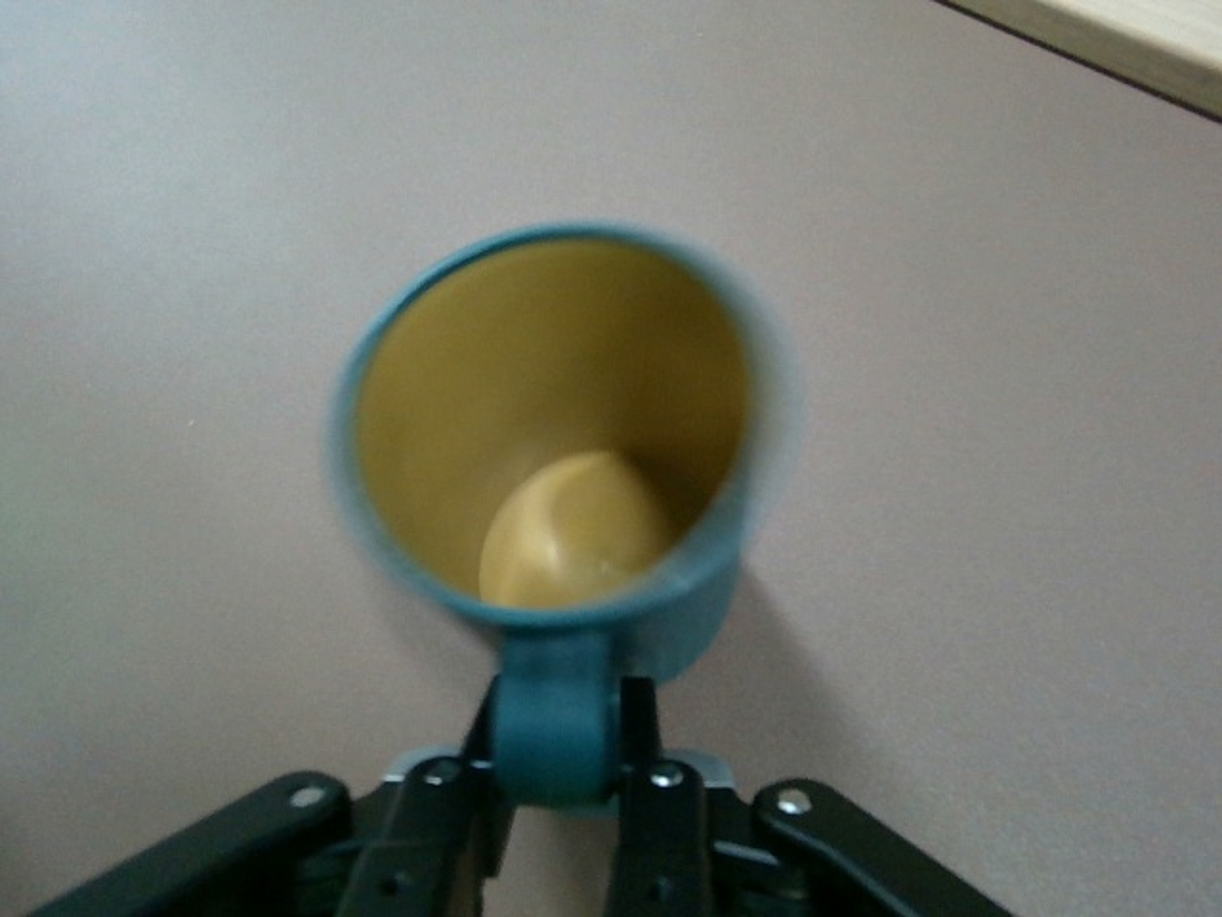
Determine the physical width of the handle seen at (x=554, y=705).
2.0 centimetres
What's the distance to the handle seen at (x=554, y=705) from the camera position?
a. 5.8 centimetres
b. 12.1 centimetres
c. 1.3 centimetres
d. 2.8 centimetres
b. 12.1 centimetres
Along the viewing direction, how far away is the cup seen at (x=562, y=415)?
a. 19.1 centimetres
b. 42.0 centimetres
a. 19.1 centimetres
